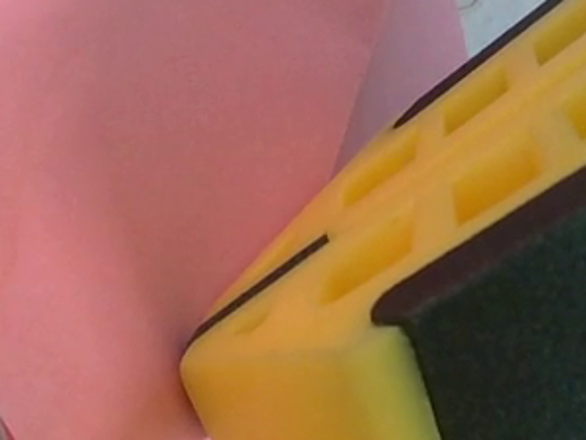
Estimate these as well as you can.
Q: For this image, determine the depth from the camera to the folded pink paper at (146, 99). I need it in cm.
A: I'd estimate 8.5 cm.
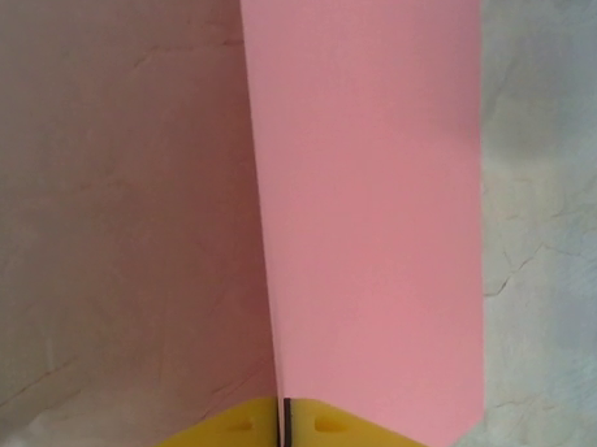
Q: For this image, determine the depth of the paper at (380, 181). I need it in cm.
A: I'd estimate 16.5 cm.
